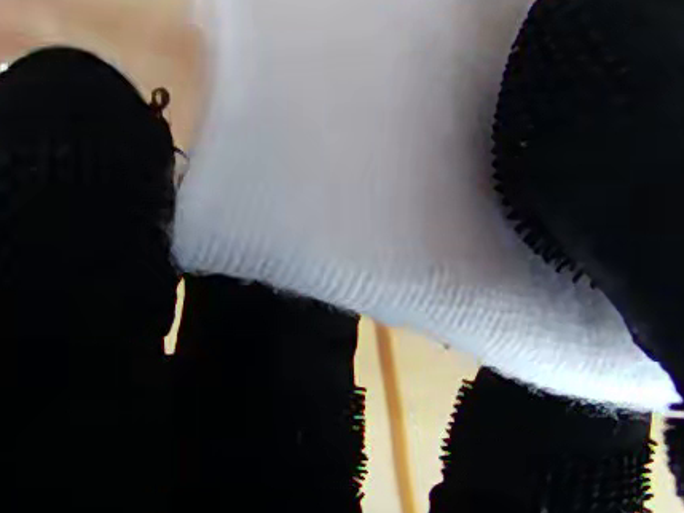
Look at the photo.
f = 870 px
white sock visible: 1
